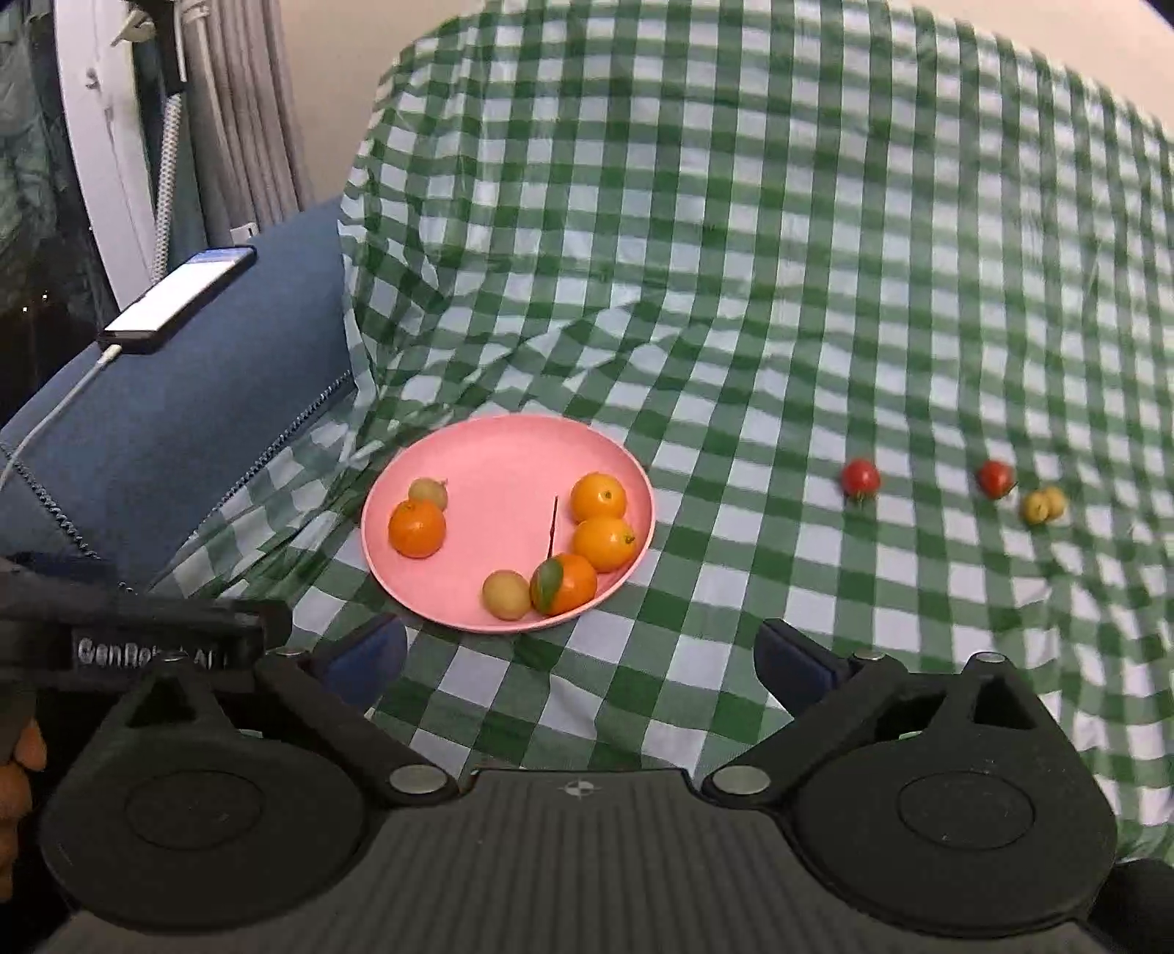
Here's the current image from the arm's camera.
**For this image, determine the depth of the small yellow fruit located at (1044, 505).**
35.5 cm

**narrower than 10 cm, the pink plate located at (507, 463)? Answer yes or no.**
no

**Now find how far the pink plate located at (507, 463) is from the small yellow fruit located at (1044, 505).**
46.9 cm

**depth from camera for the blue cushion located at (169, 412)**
30.3 cm

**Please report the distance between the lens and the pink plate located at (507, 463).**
42.3 cm

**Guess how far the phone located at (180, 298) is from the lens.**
33.2 cm

